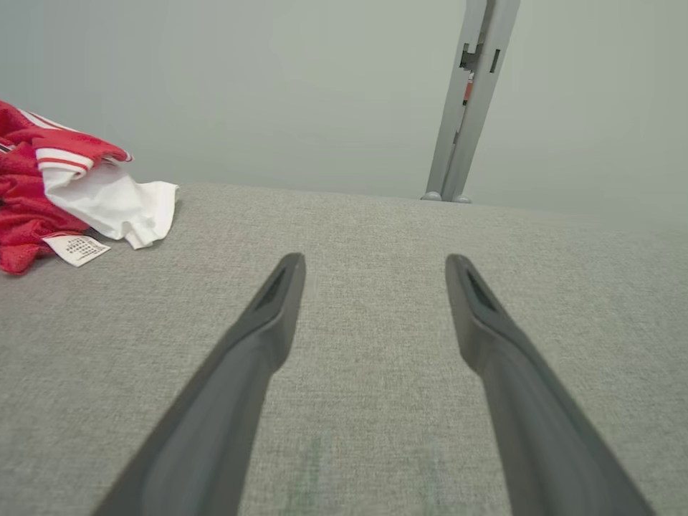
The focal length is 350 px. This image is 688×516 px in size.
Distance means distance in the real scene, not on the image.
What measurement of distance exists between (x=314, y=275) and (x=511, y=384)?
18.9 centimetres

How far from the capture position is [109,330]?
20.1 centimetres

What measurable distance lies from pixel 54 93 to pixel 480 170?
73.8cm

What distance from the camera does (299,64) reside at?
53.7 cm

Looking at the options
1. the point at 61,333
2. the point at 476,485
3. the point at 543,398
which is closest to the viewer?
the point at 543,398

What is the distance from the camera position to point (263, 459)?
152 millimetres

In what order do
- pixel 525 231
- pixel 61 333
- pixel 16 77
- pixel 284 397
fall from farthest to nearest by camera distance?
1. pixel 16 77
2. pixel 525 231
3. pixel 61 333
4. pixel 284 397

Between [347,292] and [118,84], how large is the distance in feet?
1.847

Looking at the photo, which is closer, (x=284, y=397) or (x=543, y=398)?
(x=543, y=398)

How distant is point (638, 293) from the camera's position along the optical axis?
0.832 ft

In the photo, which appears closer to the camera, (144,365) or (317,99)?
(144,365)

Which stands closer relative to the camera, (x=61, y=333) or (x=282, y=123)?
(x=61, y=333)

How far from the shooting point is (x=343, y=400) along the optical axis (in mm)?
175

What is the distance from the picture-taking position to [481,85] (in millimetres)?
557

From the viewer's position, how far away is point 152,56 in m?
0.528

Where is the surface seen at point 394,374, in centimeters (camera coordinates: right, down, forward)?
(2.7, 6.2, 18.7)

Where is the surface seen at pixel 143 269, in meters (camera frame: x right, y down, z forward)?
(-0.135, 0.008, 0.242)

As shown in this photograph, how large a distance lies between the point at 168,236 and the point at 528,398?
10.94 inches

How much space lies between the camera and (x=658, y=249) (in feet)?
1.050

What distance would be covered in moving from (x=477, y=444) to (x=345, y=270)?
0.136 m

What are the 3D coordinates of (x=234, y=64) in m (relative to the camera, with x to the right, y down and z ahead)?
(-0.169, -0.300, 0.536)

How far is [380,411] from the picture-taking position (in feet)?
0.560

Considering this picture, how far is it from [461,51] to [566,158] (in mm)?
294
